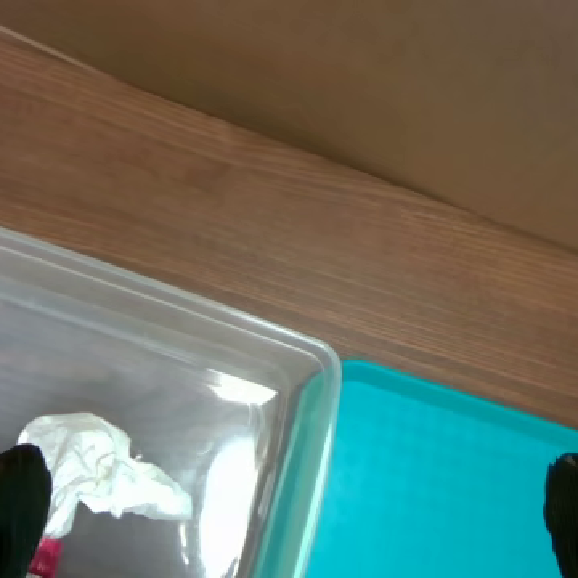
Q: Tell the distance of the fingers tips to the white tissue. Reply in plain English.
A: Straight-line range from the fingertips to the white tissue: 10.4 in.
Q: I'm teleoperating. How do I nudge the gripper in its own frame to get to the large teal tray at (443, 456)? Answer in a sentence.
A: Using the gripper's own axes, the move from the fingertips to the large teal tray at (443, 456) is 4.6 in to the right, 9.4 in down and 10.0 in forward.
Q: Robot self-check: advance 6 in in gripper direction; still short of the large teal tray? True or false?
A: True
